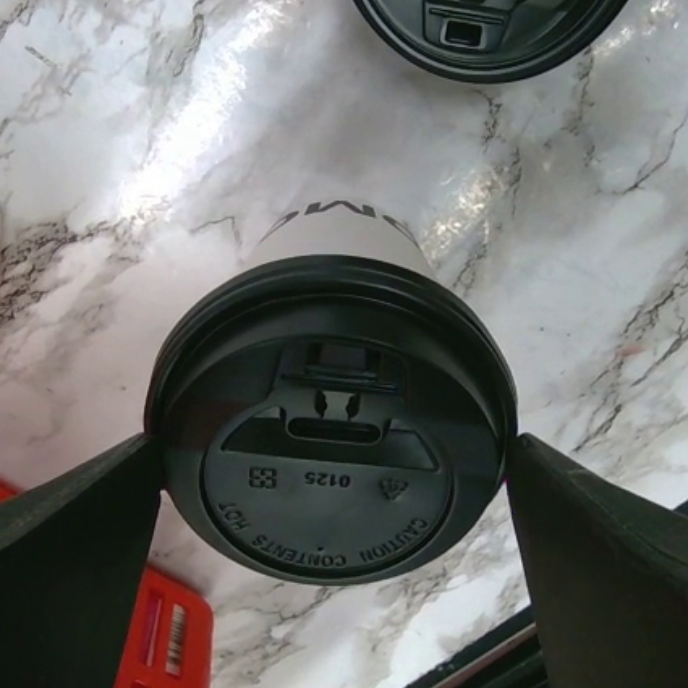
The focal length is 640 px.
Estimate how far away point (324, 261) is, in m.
0.133
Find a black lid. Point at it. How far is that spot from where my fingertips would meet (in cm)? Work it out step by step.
Where the fingertips would meet: at (333, 447), depth ≈ 14.9 cm
Black lid: at (332, 395), depth ≈ 13.2 cm
Forward = object depth − fingertip depth = 13.2 − 14.9 = -1.7 cm
Right of the fingertips ≈ 0.1 cm
Down from the fingertips ≈ -1.3 cm
Total distance = √(forward² + right² + down²) = √((-1.7)² + 0.1² + (-1.3)²) = 2.1 cm
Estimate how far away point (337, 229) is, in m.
0.178
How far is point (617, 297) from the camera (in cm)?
25.5
